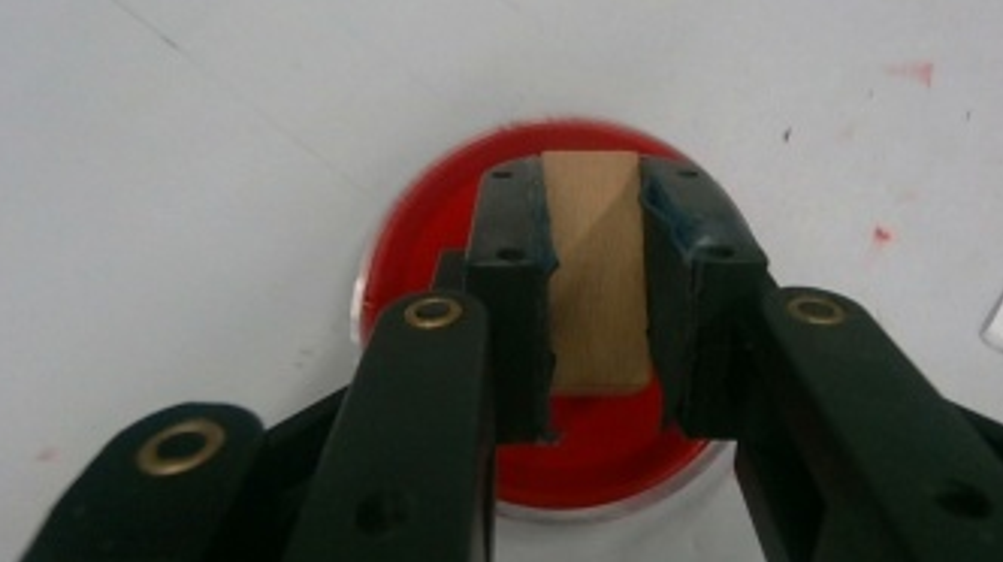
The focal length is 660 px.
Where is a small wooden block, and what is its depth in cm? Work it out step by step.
Pixel: (593, 176)
Endpoints: (590, 153), (602, 394)
Apparent size = sqrt((602 - 590)**2 + (394 - 153)**2) = 241 px
Real size ~ 3.8 cm
Distance = focal length * real size / apparent size = 660 * 3.8 / 241 = 10.4 cm
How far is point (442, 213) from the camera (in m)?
0.13
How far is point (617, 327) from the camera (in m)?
0.10
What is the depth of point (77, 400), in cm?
13.4
